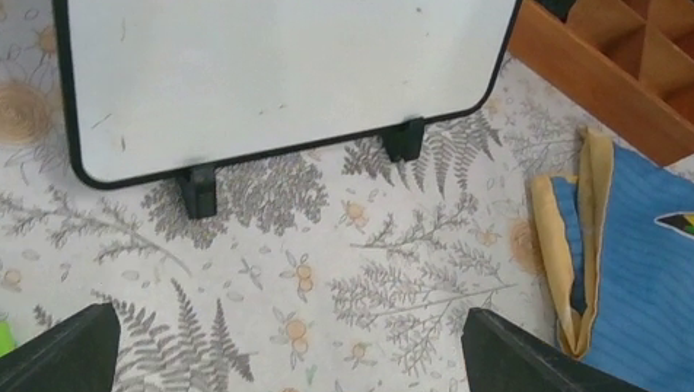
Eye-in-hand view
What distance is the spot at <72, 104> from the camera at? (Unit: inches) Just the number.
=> 11.2
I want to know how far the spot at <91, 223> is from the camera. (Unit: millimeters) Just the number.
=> 329
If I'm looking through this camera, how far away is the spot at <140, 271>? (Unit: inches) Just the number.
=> 13.1
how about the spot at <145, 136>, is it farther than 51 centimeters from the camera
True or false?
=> False
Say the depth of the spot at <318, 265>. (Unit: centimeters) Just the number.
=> 38.8
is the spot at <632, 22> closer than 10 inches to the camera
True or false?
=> False
